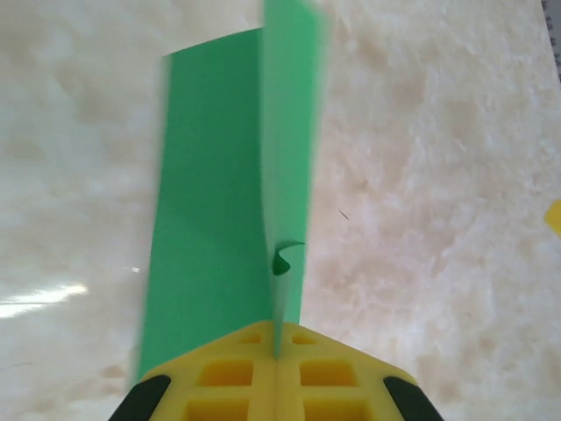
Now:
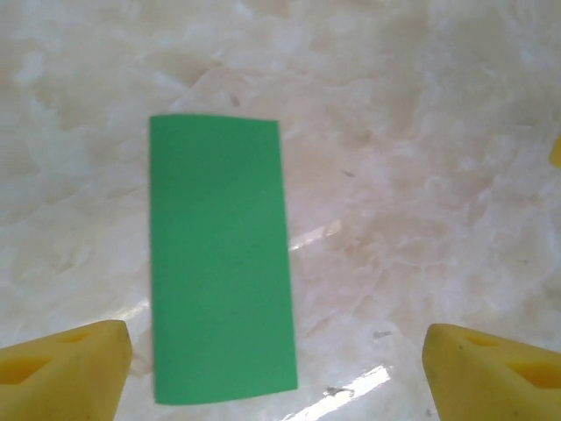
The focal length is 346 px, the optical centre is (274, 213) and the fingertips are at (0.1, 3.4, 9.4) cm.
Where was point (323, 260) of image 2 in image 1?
[313, 294]
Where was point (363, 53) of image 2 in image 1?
[371, 108]
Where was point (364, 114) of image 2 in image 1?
[364, 163]
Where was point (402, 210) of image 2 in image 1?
[383, 255]
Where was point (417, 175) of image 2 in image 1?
[399, 226]
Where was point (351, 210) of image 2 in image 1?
[343, 250]
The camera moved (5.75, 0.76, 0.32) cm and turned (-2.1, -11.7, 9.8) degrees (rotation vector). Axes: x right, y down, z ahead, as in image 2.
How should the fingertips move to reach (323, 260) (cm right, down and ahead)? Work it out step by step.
In image 1: (313, 294)
Lens distortion: small
Without the rotation = (313, 294) rotated by (2.1, 11.7, -9.8) degrees = (399, 270)
Disparity in x = 399 - 323 = 76 px
Pixels from centre = 399 - 274 = 125 px
Depth = (focal length * move right - pixels from centre * move ahead) / disparity = (346 * 5.75 - 125 * 0.32) / 76 = (1989.5 - 40) / 76 = 1949.5 / 76 = 25.7 cm
Right of the camera = (x - centre x) * depth / focal length = (323 - 274) * 25.7 / 346 = 3.6 cm
Down from the camera = (y - centre y) * depth / focal length = (260 - 213) * 25.7 / 346 = 3.5 cm
From the fingertips = (right, down, depth) - fingertips = (3.6, 3.5, 25.7) - (0.1, 3.4, 9.4) = (3.5, 0.1, 16.3) cm
Is that point where the fingertips would close? no
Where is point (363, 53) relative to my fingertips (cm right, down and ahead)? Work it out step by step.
In image 1: (371, 108)
Lens distortion: small
Without the rotation = (371, 108) rotated by (2.1, 11.7, -9.8) degrees = (431, 62)
Disparity in x = 431 - 363 = 68 px
Pixels from centre = 431 - 274 = 157 px
Depth = (focal length * move right - pixels from centre * move ahead) / disparity = (346 * 5.75 - 157 * 0.32) / 68 = (1989.5 - 50.24) / 68 = 1939.26 / 68 = 28.5 cm
Right of the camera = (x - centre x) * depth / focal length = (363 - 274) * 28.5 / 346 = 7.3 cm
Down from the camera = (y - centre y) * depth / focal length = (53 - 213) * 28.5 / 346 = -13.2 cm
From the fingertips = (right, down, depth) - fingertips = (7.3, -13.2, 28.5) - (0.1, 3.4, 9.4) = (7.2, -16.6, 19.1) cm
Is that point where the fingertips would close? no
